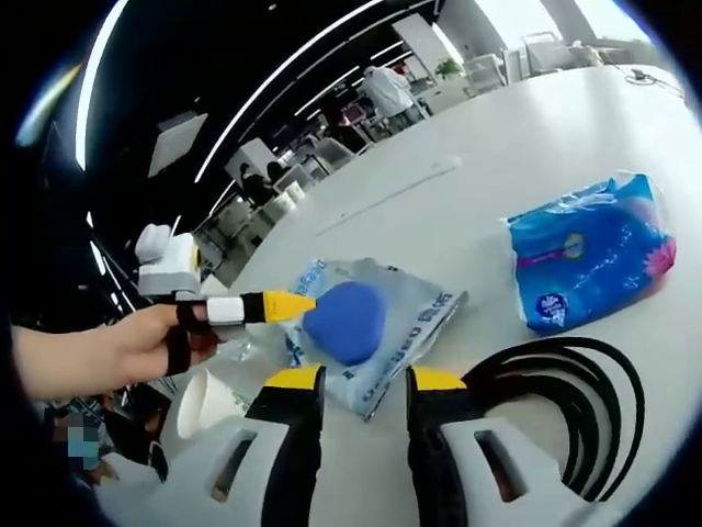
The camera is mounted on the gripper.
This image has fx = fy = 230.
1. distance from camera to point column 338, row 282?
The scene depth at point column 338, row 282 is 25.3 centimetres.
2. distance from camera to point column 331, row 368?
The scene depth at point column 331, row 368 is 17.7 centimetres.
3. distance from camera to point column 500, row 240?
The scene depth at point column 500, row 240 is 16.6 centimetres.
